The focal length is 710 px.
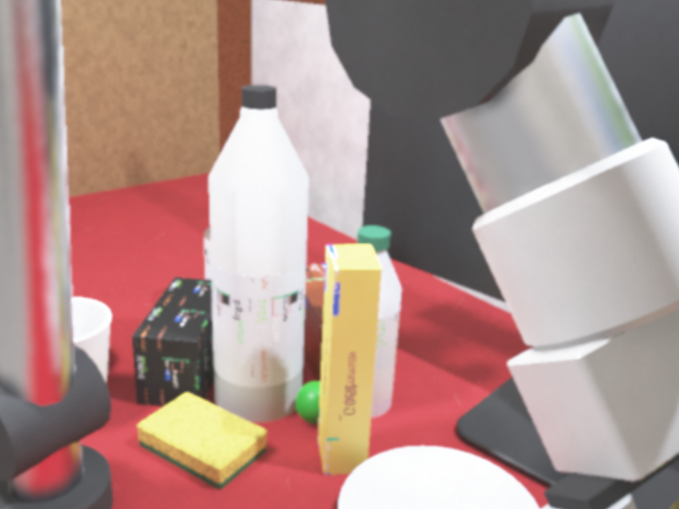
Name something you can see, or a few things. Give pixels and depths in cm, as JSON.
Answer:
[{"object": "bottle", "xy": [258, 264], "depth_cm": 61.3}, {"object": "box", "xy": [349, 355], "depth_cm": 56.9}]

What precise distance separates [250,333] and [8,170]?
285 millimetres

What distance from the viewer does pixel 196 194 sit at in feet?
4.228

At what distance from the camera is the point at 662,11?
0.527m

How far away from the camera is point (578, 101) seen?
21.9 centimetres

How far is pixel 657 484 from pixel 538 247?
48.9 centimetres

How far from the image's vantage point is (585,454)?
0.732ft

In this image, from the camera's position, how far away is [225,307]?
63.9cm

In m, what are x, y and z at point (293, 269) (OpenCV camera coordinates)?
(-0.042, 0.014, 0.632)

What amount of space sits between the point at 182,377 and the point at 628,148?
0.540 meters

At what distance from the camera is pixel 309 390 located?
666 mm

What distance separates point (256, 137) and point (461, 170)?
208 millimetres

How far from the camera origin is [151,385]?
68.3cm

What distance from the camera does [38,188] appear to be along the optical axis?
419 millimetres

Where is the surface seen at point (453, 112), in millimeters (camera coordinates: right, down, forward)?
(36, -45, 222)
